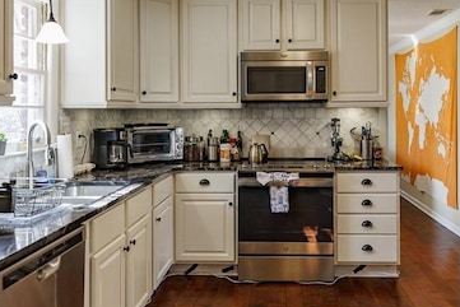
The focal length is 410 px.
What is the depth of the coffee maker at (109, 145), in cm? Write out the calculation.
Endpoints: (109, 127), (109, 168)
True size ≈ 30.2 cm
Apparent size = 168 - 127 = 41 px
Depth = focal length * true size / apparent size = 410 * 30.2 / 41 = 302.0 cm
